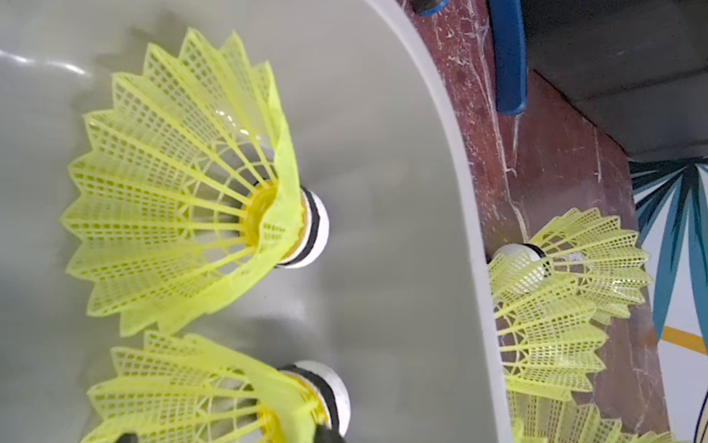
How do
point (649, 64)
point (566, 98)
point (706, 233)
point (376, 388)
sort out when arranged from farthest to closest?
point (706, 233)
point (566, 98)
point (649, 64)
point (376, 388)

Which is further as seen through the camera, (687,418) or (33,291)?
(687,418)

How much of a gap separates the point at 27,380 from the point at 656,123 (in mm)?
525

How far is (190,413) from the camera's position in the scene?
0.429 feet

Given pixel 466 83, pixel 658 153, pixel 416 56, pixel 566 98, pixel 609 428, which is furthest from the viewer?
pixel 658 153

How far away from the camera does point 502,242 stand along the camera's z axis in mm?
334

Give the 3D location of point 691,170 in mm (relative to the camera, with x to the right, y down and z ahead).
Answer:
(349, -57, 635)

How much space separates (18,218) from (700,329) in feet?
2.281

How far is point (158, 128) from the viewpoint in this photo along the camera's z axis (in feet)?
0.373

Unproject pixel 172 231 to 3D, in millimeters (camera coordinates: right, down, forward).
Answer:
(-45, 3, 116)

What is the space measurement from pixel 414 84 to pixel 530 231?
25.1cm

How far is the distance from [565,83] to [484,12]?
0.348 feet

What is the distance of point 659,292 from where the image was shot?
65.6 cm

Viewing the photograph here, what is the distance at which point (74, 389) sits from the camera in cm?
11.1

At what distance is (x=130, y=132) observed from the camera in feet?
0.378

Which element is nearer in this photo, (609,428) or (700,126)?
(609,428)

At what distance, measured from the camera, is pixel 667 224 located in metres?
0.648

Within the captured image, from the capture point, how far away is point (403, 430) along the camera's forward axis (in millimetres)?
167

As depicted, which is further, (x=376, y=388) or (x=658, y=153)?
(x=658, y=153)

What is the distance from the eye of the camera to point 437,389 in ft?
0.529

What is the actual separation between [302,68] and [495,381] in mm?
98

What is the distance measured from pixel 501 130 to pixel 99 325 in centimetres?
29.4

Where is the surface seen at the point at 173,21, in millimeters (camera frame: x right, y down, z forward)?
(-43, -45, 108)
